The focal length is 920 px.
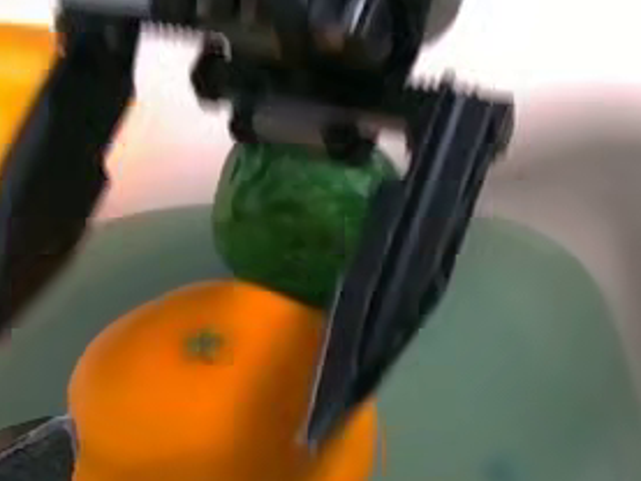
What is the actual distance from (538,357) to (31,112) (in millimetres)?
165

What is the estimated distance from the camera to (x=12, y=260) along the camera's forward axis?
204mm

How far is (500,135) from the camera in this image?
183mm

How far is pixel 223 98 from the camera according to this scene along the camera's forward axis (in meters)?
0.21

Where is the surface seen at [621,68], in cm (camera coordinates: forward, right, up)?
(45.4, 14.5, 8.2)

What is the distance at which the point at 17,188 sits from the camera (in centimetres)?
20.3

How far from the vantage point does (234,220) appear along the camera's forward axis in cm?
27.7

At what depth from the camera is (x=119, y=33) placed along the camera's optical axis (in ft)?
0.68

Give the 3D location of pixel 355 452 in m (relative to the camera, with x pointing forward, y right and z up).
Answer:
(0.208, 0.008, -0.049)

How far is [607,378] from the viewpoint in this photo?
273mm

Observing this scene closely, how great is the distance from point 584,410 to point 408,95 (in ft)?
0.39

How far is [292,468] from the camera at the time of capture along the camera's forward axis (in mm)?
193

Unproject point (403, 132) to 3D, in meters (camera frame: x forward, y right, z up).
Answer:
(0.198, 0.017, 0.022)

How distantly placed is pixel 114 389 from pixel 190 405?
2.0 centimetres

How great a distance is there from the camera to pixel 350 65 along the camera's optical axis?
19.2 cm

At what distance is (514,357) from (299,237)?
3.03 inches
